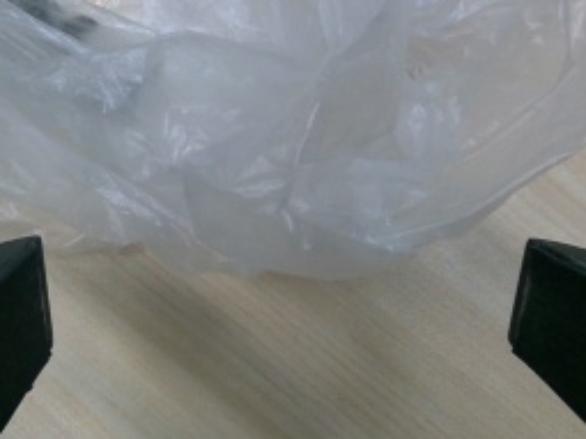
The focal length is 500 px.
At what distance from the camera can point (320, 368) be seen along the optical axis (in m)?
0.126

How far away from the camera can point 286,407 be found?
0.403ft

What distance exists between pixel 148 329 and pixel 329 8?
0.104 meters

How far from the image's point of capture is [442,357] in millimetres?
131

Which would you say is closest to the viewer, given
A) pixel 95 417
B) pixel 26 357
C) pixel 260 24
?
pixel 26 357

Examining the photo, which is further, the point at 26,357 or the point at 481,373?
the point at 481,373

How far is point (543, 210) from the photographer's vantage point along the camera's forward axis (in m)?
0.143

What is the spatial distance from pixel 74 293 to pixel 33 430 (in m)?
0.034

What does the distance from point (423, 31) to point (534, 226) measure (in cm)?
6.5

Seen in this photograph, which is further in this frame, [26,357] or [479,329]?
[479,329]

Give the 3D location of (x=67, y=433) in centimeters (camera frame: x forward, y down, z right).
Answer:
(11.4, 5.2, -5.4)

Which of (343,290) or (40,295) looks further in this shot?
(343,290)

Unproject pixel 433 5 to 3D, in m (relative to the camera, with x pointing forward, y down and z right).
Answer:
(0.155, -0.064, 0.041)

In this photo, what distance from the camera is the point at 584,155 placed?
5.84 inches

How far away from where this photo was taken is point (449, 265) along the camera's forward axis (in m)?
0.136

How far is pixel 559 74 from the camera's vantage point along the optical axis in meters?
0.148

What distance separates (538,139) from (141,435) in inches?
5.13

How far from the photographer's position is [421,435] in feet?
0.413

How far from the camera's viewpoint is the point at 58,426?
11.4 cm

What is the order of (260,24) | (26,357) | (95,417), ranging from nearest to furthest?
(26,357) → (95,417) → (260,24)

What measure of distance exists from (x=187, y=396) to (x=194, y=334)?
0.59 inches

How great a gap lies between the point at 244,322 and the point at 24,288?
0.060 metres

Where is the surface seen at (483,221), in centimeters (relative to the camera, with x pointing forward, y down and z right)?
(14.0, 0.1, 5.0)
